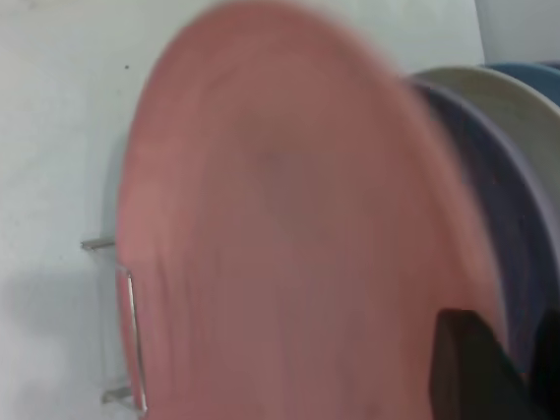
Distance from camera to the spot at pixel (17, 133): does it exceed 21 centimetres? Yes.
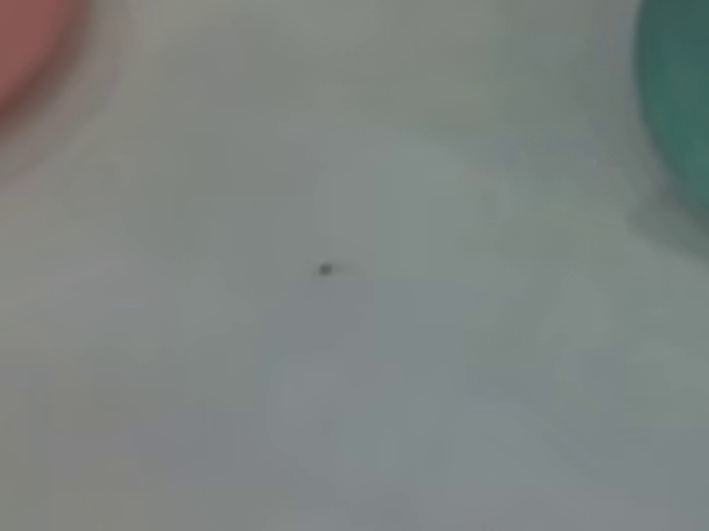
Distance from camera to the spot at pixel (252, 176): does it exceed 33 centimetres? Yes.
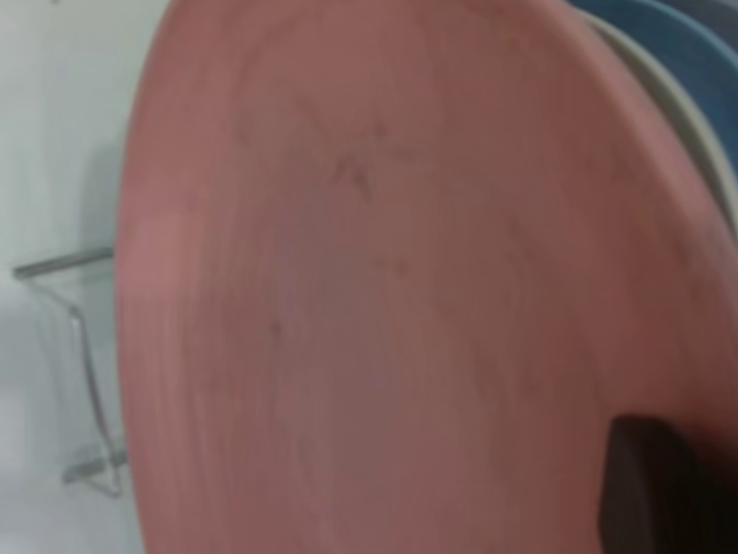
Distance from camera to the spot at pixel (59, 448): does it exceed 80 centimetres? No.
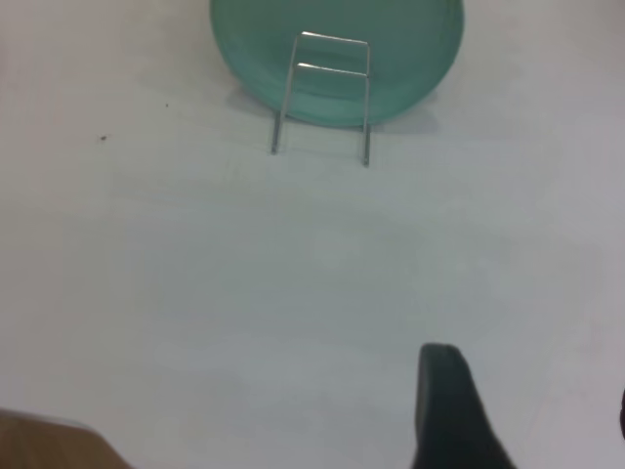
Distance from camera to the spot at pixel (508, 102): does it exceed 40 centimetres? Yes.
